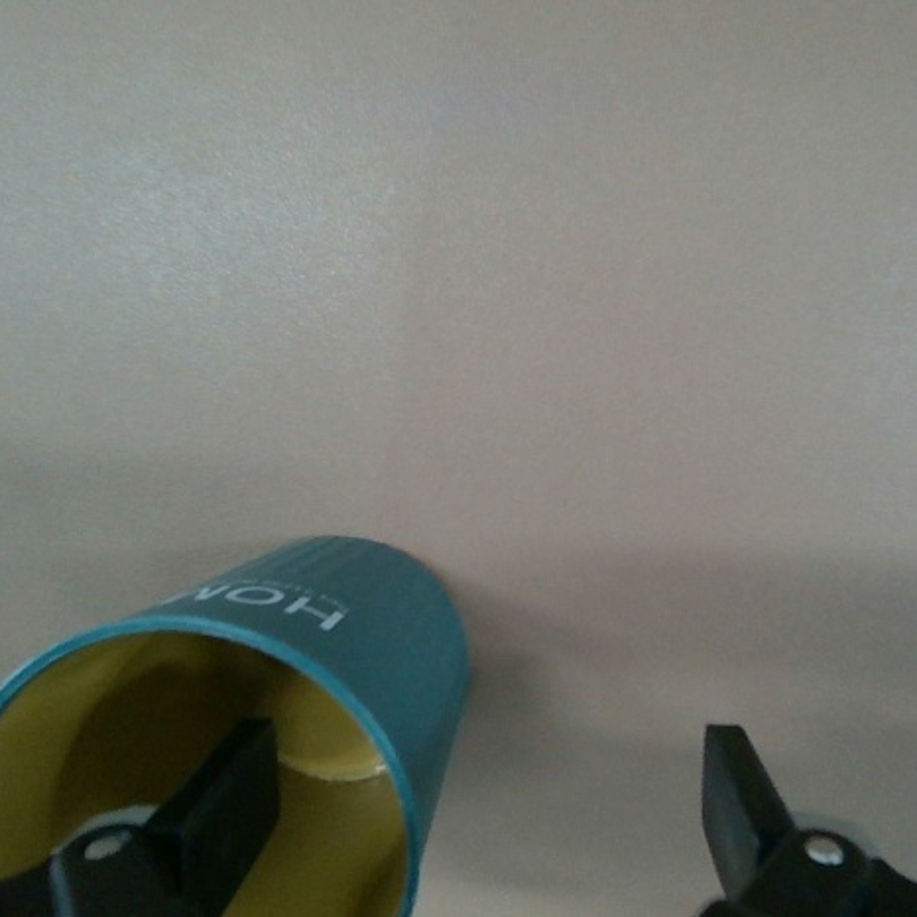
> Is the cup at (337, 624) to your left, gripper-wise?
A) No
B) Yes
B)
